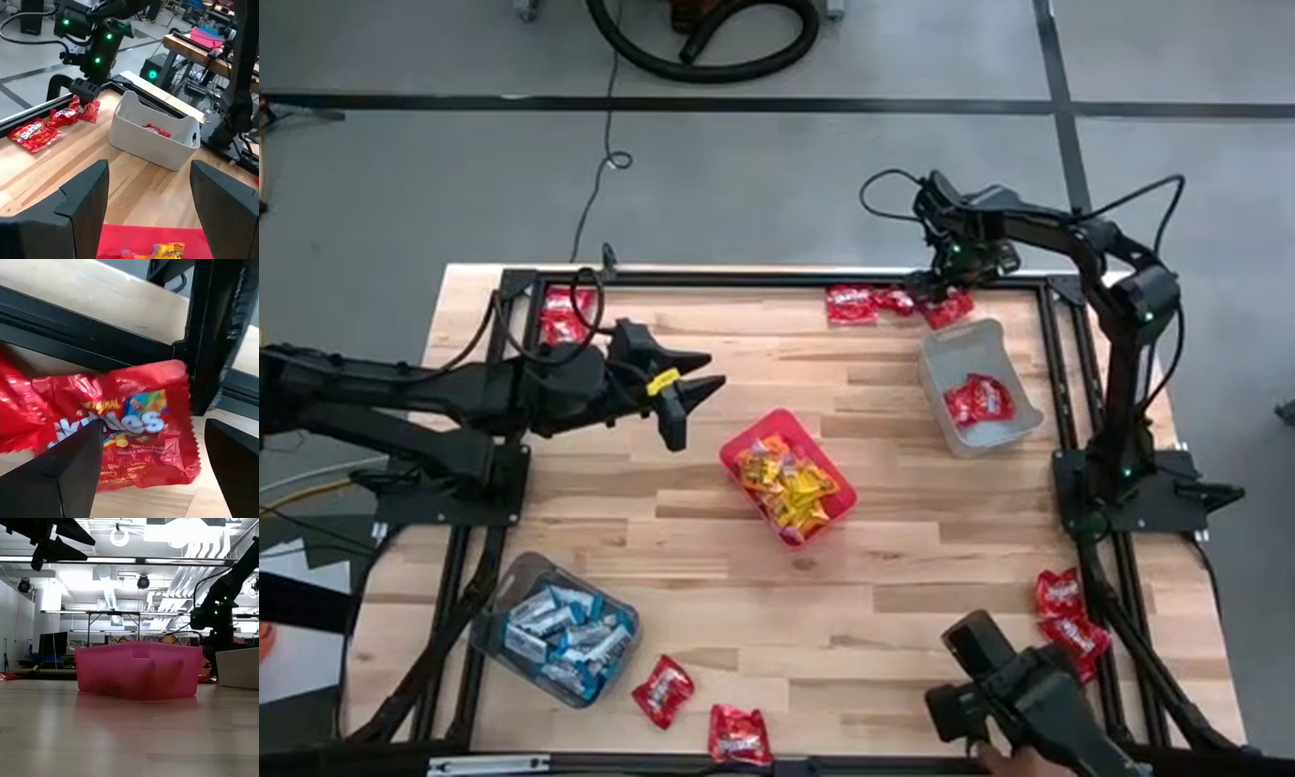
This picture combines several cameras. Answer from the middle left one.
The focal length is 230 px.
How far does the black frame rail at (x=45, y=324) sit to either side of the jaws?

Probably 1.8in to the left.

